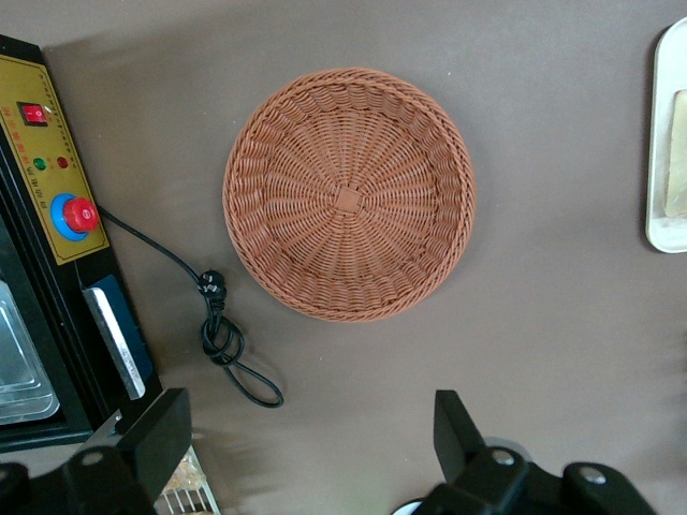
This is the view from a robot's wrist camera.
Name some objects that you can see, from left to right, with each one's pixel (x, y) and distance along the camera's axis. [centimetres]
1. clear plastic container: [27, 394]; 53.4 cm
2. black power cord: [223, 342]; 60.0 cm
3. round wicker basket: [349, 195]; 51.4 cm
4. white rectangular tray: [669, 235]; 51.1 cm

